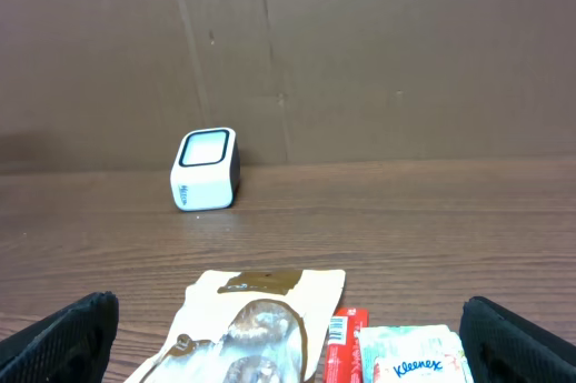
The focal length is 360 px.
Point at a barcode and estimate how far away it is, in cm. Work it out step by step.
Location: (339, 321)
Opposite edges: (337, 344), (338, 317)
Span in pixels = √((338 - 337)² + (344 - 317)²) = 27 px
Real span ≈ 2.3 cm
Distance from the camera = focal length · real span / span in pixels = 360 · 2.3 / 27 = 30.7 cm
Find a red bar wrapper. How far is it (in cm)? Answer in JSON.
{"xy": [344, 365], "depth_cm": 27.0}
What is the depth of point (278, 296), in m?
0.316
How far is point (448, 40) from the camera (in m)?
0.522
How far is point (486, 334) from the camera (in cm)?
8.3
